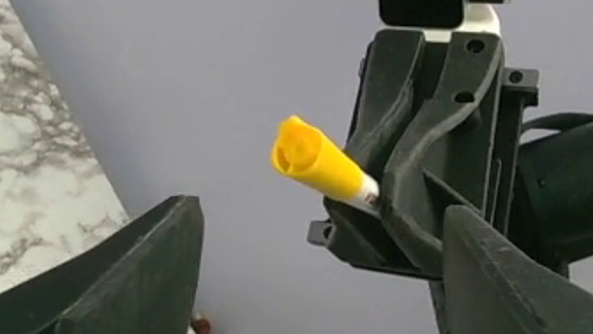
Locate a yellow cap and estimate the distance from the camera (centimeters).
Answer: (318, 161), 14.8 cm
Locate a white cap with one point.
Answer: I can't answer that: there isn't a white cap in the photo.
